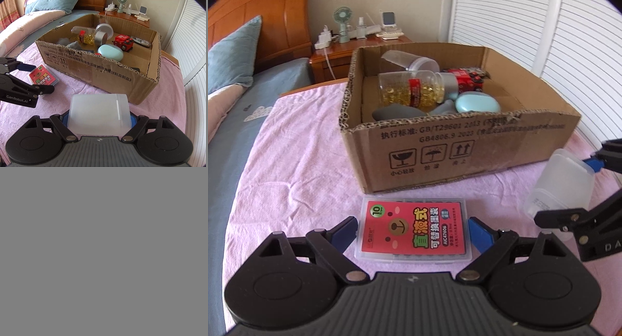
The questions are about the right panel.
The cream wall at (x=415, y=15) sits 89cm from the camera.
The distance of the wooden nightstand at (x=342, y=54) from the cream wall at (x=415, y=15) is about 61cm.
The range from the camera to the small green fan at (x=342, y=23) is 69cm.
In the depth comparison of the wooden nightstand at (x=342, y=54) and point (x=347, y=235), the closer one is point (x=347, y=235).
